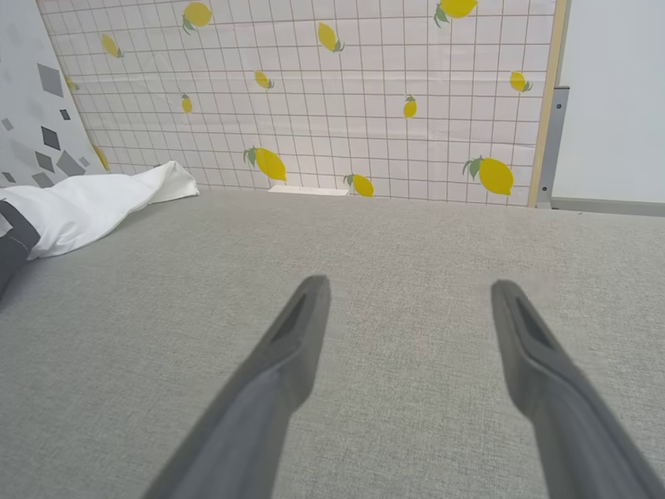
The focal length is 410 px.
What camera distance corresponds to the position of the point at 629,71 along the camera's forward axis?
85.2cm

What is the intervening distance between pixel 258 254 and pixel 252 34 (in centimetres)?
73.4

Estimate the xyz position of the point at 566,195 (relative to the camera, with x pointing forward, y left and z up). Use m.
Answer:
(1.047, -0.643, 0.151)

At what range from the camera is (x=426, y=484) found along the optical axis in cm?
20.7

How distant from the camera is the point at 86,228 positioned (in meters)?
0.476

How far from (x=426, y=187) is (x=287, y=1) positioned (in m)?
0.505

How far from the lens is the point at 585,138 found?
95.9 centimetres

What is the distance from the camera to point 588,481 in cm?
5.6

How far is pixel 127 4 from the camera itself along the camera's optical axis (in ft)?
3.329

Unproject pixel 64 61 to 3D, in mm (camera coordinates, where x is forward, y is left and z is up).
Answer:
(1164, 699, 493)

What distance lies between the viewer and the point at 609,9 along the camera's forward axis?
810mm

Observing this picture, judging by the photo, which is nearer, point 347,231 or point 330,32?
point 347,231

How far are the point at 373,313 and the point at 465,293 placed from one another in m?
0.076

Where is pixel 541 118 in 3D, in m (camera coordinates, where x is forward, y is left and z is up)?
(0.810, -0.441, 0.278)

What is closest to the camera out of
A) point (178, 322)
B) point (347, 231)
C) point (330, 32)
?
point (178, 322)

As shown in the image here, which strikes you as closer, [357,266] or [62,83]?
[357,266]

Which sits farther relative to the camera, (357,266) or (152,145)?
(152,145)

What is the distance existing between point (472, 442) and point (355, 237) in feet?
0.780

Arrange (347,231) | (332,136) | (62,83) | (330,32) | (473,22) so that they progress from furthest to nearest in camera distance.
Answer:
(62,83) → (332,136) → (330,32) → (473,22) → (347,231)

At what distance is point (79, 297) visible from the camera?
387 millimetres

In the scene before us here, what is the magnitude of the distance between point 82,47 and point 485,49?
1.001m

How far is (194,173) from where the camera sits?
3.987ft

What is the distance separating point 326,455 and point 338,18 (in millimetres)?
871
